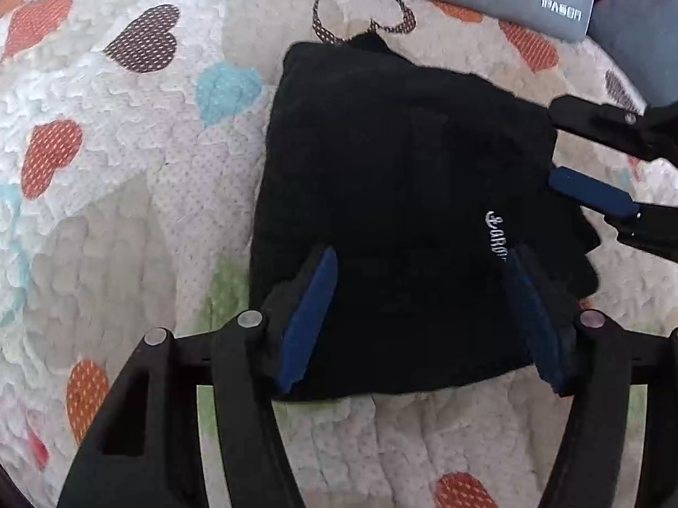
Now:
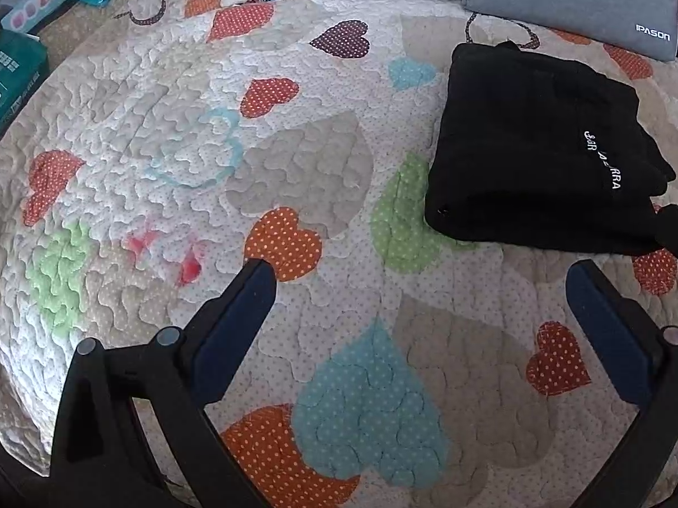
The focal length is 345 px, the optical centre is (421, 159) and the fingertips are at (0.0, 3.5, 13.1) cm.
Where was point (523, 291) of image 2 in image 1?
[409, 451]
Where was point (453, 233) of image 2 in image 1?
[298, 389]
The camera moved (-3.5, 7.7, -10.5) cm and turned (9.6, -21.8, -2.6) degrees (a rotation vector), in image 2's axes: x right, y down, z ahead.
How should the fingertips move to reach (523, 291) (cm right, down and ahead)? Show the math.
In image 1: (409, 451)
Lens distortion: too large to triangulate
Depth ≈ 19.7 cm
Right of the camera ≈ 6.4 cm
Down from the camera ≈ 8.2 cm
From the fingertips = (right, down, depth) - fingertips = (6.4, 8.2, 19.7) - (0.0, 3.5, 13.1) = (6.4, 4.7, 6.6) cm
Between the fingers? no
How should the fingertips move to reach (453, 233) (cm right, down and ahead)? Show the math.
In image 1: (298, 389)
Lens distortion: too large to triangulate
Depth ≈ 22.1 cm
Right of the camera = (x - centre x) * depth / focal length = (453 - 421) * 22.1 / 345 = 2.0 cm
Down from the camera = (y - centre y) * depth / focal length = (233 - 159) * 22.1 / 345 = 4.7 cm
From the fingertips = (right, down, depth) - fingertips = (2.0, 4.7, 22.1) - (0.0, 3.5, 13.1) = (2.0, 1.2, 9.0) cm
Between the fingers? no
